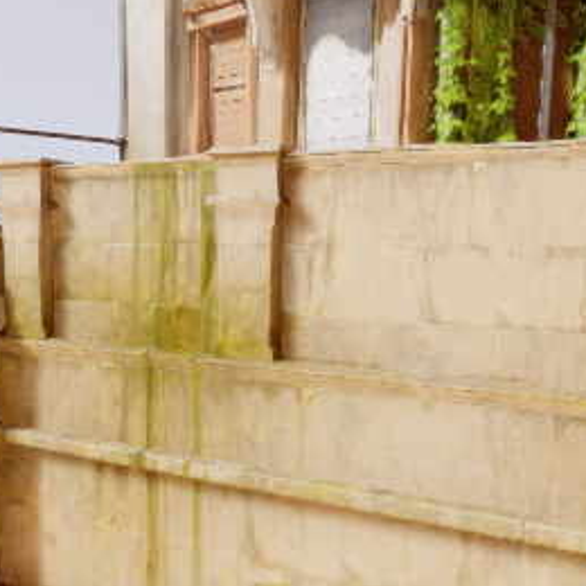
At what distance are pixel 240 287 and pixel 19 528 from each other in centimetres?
338

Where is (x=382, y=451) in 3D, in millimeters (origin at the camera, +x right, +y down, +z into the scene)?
(626, 1109, 4858)

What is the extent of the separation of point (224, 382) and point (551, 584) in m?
2.75

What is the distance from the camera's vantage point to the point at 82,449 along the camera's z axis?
243 inches

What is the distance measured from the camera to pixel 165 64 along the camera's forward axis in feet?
41.2

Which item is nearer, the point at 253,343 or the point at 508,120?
the point at 253,343

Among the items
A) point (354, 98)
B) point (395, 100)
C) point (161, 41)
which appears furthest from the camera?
point (161, 41)

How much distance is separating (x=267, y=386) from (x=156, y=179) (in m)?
1.94

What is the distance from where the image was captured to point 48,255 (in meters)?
6.61

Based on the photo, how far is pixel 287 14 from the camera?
11074mm

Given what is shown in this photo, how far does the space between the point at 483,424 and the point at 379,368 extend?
86cm

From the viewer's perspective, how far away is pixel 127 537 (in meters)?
6.11

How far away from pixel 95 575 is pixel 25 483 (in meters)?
1.10

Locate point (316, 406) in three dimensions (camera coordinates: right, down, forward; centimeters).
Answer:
(18, 83, 513)

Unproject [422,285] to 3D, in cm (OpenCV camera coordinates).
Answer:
(89, -4, 482)

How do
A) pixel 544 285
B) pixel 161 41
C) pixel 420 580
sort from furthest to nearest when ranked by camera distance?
pixel 161 41
pixel 420 580
pixel 544 285

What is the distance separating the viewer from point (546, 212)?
439cm

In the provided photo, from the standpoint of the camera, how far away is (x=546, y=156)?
4.38 m

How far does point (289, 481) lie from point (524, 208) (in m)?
2.47

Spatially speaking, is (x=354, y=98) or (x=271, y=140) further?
(x=271, y=140)

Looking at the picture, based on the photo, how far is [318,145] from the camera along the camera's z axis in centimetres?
1089

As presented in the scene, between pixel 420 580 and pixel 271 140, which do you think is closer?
pixel 420 580

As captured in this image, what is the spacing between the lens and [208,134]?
40.8ft
